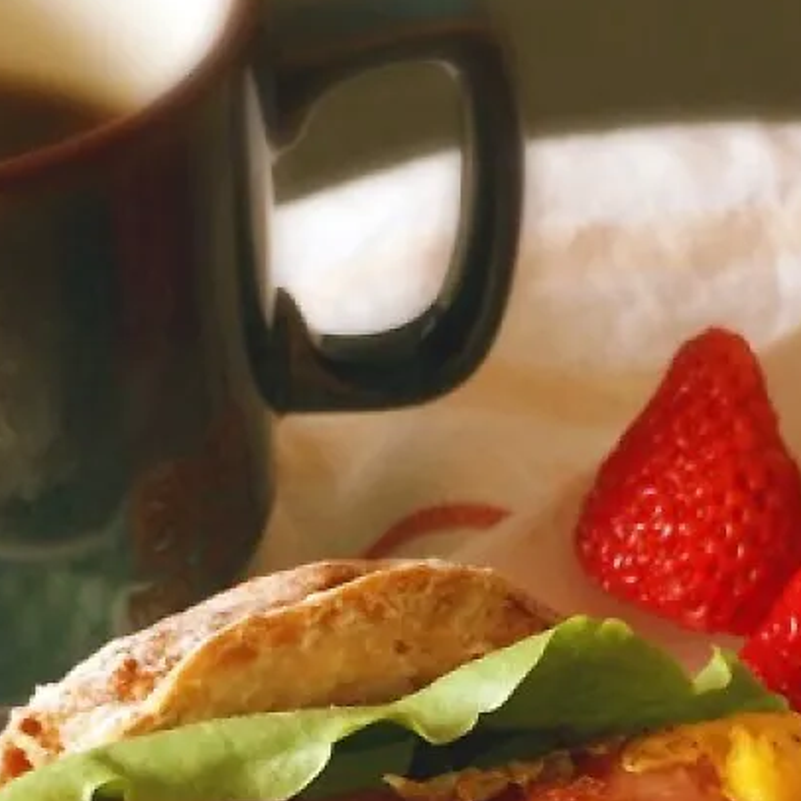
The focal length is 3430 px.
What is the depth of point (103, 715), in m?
0.333
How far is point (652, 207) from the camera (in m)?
0.537
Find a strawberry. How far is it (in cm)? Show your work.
Location: (697, 496)
Endpoints: (681, 622), (725, 331)
Apparent size = √((725 - 681)² + (622 - 331)²) = 294 px
True size ≈ 3.6 cm
Depth = focal length × true size / apparent size = 3430 × 3.6 / 294 = 42.0 cm
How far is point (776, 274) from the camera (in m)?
0.527
